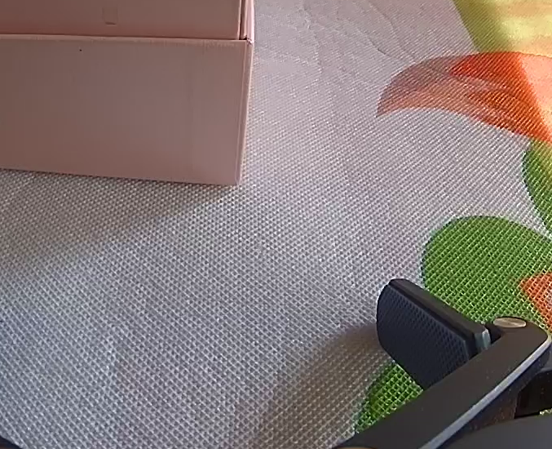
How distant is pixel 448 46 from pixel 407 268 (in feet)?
0.451

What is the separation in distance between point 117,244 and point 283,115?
8.4cm

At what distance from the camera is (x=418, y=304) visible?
0.126 meters

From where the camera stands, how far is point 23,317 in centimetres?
14.7

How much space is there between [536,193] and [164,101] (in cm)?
13.3

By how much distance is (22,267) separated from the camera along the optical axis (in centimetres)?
15.8

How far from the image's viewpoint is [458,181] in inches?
8.02

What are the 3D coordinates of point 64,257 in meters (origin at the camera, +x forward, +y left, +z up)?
(0.163, 0.058, -0.010)

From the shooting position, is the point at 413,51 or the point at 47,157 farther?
the point at 413,51

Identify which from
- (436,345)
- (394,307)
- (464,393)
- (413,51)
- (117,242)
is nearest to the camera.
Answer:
(464,393)

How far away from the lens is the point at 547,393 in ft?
0.295

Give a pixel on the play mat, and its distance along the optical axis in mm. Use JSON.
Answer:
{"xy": [137, 260], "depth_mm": 165}

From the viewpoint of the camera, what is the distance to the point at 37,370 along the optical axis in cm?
13.8

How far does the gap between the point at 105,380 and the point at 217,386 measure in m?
0.027

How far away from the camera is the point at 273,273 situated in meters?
0.168

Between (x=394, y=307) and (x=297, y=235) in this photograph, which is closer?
(x=394, y=307)

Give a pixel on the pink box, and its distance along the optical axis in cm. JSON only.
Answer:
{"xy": [23, 96], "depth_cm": 16.0}

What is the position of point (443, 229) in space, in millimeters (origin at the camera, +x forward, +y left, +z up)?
(187, -53, -3)

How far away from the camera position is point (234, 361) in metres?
0.148
